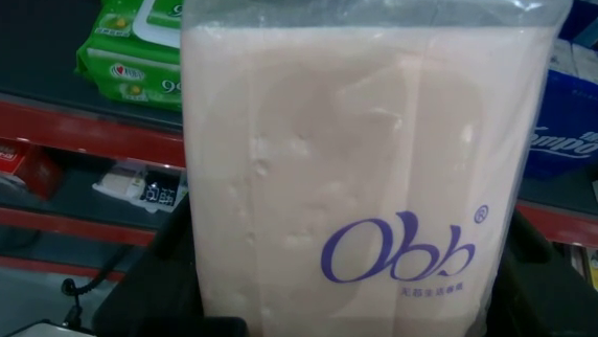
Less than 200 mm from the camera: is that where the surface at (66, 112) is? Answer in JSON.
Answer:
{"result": false}
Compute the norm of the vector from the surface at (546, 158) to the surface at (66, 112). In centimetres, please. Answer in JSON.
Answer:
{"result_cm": 45.3}
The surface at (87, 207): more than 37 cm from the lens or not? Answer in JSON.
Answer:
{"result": true}
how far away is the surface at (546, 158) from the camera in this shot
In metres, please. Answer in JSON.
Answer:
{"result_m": 0.336}
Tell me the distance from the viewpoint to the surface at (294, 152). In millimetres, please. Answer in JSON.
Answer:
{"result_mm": 64}
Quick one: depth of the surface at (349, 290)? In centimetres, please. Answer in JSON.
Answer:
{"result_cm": 7.4}
